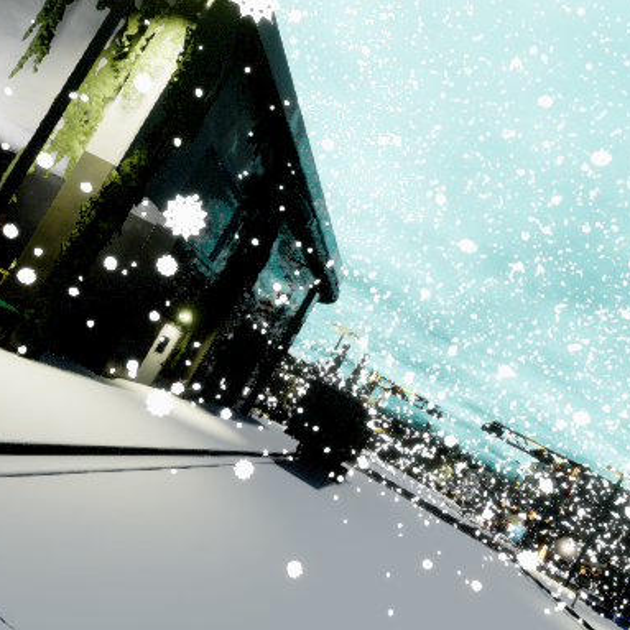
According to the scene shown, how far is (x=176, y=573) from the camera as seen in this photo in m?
6.00

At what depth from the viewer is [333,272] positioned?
3147cm

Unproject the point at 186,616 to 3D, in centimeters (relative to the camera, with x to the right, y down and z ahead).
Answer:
(-134, 314, 514)

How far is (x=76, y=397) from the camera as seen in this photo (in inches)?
433

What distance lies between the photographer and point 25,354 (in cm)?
1198

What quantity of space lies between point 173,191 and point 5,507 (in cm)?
1180

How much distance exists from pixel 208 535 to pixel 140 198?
8.96 metres

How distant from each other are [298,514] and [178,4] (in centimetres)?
1280

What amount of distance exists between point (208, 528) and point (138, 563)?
2.58 meters

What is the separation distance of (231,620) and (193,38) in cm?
1238

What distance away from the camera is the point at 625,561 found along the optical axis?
69.0 meters

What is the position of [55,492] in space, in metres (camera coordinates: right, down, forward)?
(-3.30, 2.27, 6.36)

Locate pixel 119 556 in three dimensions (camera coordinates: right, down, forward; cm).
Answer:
(-221, 274, 561)

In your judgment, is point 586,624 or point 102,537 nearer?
point 102,537

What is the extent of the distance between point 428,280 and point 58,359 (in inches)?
411

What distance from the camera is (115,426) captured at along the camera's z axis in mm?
10362

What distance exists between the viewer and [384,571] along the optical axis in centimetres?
1218

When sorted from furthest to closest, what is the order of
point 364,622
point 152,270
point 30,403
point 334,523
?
point 152,270 → point 334,523 → point 30,403 → point 364,622

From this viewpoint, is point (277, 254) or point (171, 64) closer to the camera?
point (171, 64)

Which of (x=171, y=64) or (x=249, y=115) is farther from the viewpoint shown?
(x=249, y=115)

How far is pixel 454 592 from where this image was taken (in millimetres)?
14440

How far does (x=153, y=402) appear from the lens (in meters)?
3.39

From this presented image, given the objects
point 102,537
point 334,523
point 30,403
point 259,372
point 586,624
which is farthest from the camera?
point 259,372
